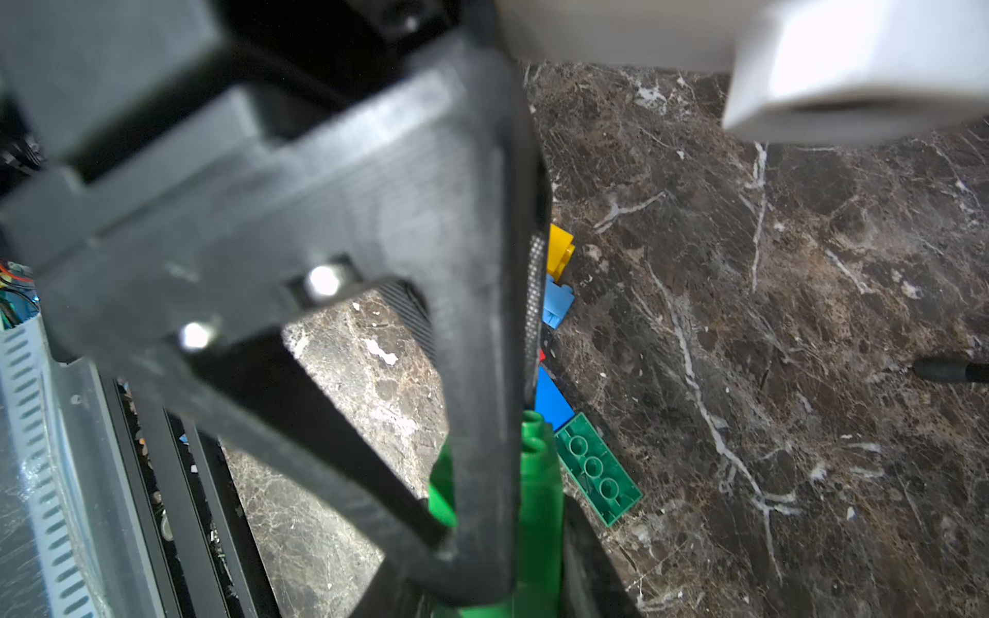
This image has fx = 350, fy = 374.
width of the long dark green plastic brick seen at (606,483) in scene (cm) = 3.2
